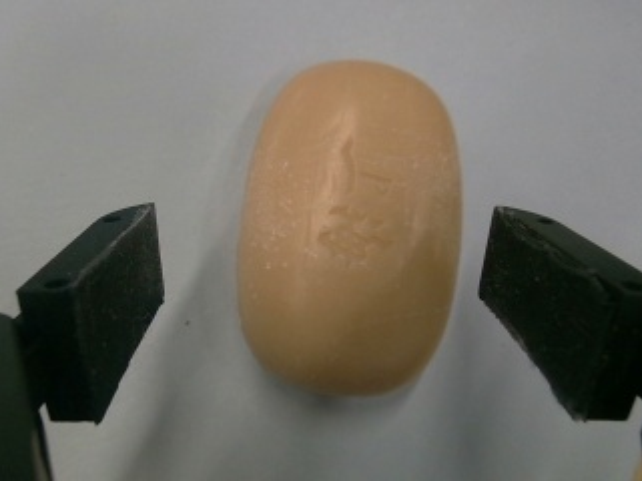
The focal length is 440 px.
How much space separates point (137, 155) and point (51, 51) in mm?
46

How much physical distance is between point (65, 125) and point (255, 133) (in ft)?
0.20

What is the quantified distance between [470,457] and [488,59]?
0.413 ft

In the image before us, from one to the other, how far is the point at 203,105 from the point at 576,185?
0.401ft

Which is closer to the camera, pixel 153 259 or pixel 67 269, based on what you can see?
pixel 67 269

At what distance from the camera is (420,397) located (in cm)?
12.7

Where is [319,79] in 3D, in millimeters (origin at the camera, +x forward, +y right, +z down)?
(115, 0, -43)

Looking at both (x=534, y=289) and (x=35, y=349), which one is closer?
(x=35, y=349)

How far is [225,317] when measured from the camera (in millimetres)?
126

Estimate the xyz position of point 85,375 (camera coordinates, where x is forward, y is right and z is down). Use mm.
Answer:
(68, -38, 22)

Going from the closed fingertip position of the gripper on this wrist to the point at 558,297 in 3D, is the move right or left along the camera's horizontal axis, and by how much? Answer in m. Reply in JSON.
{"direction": "right", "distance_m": 0.046}

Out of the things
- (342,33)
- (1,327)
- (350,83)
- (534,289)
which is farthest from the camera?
(342,33)

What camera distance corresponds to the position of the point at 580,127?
148 mm

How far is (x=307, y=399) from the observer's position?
123 millimetres

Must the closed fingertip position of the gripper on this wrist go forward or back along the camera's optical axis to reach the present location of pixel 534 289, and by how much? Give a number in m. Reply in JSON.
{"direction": "back", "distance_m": 0.018}

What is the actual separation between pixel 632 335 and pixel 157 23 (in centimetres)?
15.2

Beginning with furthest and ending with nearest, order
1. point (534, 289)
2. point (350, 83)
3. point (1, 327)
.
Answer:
point (350, 83) > point (534, 289) > point (1, 327)

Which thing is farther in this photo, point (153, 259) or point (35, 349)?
point (153, 259)

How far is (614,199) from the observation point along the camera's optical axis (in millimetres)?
144

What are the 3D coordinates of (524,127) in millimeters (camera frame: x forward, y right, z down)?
(146, 66, -37)

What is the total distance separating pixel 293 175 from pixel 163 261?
50mm

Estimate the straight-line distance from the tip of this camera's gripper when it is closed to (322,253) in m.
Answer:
0.01

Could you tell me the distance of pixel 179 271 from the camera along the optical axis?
0.417 ft

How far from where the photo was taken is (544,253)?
0.09 meters

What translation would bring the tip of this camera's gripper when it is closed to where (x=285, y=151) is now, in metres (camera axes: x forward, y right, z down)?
(0.001, -0.007, -0.018)

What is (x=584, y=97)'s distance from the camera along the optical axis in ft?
0.49

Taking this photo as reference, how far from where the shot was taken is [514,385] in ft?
0.43
